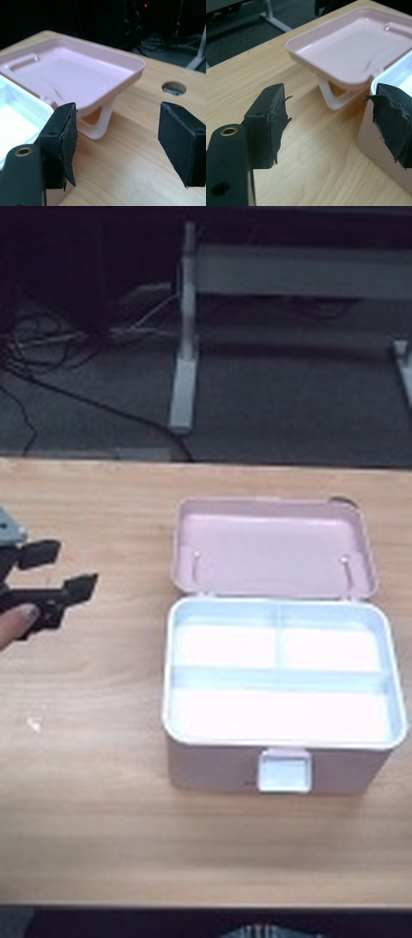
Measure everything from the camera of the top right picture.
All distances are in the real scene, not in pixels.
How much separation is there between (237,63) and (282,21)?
1581 millimetres

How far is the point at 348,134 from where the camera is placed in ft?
1.044

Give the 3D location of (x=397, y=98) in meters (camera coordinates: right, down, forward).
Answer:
(0.043, -0.002, 0.089)

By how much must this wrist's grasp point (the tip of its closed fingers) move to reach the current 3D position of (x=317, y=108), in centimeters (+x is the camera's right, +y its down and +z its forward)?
(0.6, 1.5, 24.8)

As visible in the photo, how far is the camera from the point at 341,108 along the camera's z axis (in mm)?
354

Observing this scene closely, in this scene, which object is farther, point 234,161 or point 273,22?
point 273,22

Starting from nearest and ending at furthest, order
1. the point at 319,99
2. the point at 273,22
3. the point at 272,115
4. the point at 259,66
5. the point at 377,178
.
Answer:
the point at 272,115, the point at 377,178, the point at 319,99, the point at 259,66, the point at 273,22

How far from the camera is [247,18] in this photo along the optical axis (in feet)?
6.300

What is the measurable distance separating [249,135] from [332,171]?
0.226 metres

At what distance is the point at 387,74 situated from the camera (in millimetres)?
228

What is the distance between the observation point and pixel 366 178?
0.884 ft

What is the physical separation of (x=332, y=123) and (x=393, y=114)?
0.250 m

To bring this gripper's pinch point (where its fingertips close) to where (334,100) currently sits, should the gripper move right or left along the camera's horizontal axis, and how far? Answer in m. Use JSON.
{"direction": "right", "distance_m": 0.032}

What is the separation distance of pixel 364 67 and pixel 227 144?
0.828 feet

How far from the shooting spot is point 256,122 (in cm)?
7.8

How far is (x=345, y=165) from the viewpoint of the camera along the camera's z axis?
283mm

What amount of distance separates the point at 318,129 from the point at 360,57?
0.143 meters

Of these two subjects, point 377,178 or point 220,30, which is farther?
point 220,30

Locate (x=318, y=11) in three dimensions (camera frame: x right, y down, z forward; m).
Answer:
(0.074, -0.731, 1.484)

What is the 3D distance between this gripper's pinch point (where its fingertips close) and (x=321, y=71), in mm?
162

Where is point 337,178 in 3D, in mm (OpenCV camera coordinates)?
(42, 111, 271)

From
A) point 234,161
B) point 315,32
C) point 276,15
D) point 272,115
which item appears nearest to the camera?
point 234,161

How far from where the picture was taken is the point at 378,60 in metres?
0.281

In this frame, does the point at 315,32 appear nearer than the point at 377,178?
No

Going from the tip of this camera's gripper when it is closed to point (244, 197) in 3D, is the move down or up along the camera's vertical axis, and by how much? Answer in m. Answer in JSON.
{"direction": "down", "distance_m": 0.028}

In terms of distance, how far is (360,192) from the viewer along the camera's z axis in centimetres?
25.8

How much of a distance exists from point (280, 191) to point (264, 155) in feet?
0.684
